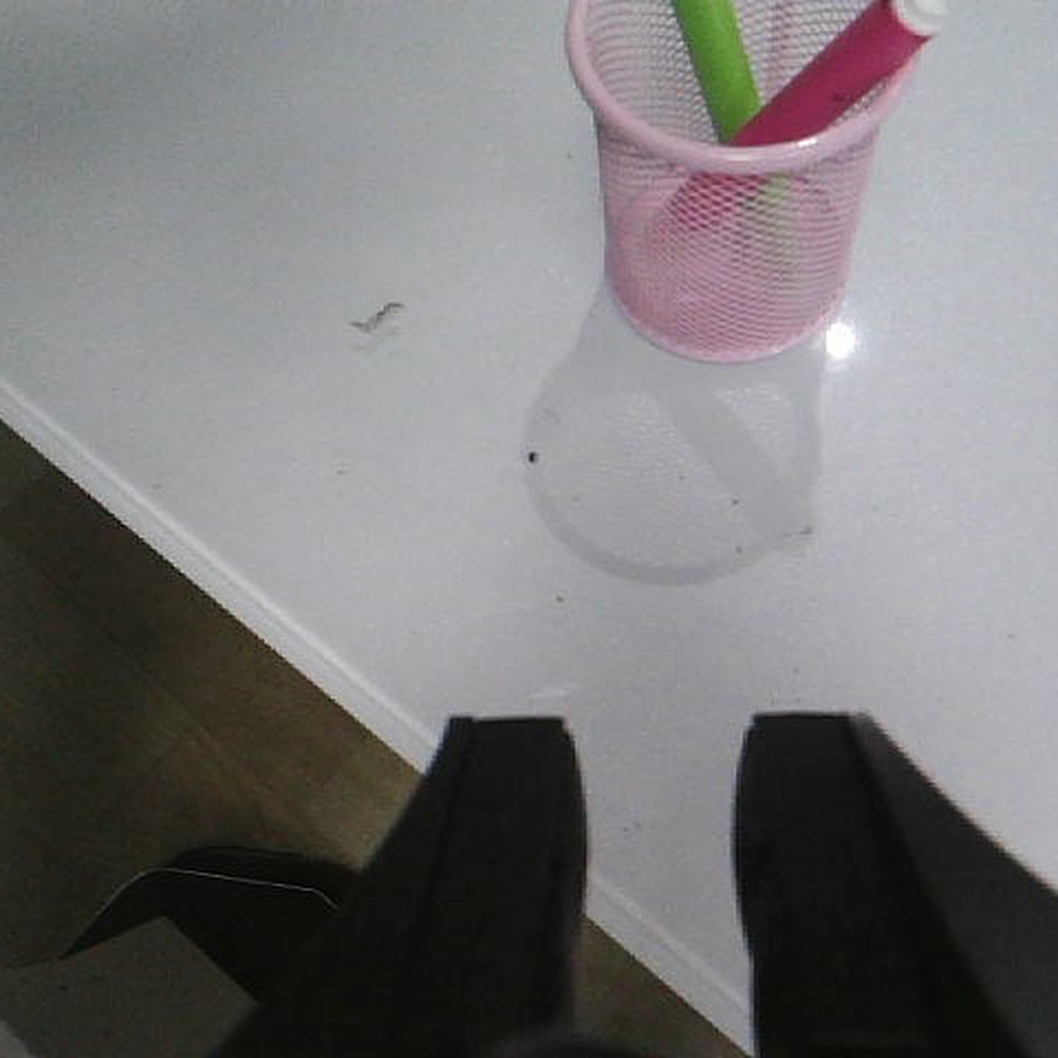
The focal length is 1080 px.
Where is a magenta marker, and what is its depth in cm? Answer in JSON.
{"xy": [821, 93], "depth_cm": 27.7}
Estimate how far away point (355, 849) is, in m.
1.090
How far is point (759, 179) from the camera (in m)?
0.276
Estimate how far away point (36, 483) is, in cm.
126.9
